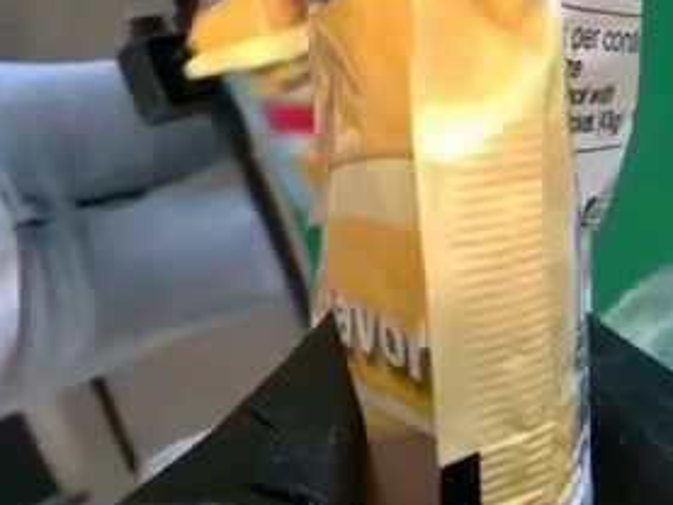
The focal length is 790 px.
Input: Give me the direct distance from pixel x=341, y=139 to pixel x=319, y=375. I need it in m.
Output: 0.025 meters
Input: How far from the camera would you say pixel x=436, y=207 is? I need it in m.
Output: 0.067 meters
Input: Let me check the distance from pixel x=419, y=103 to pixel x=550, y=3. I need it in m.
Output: 0.016 meters
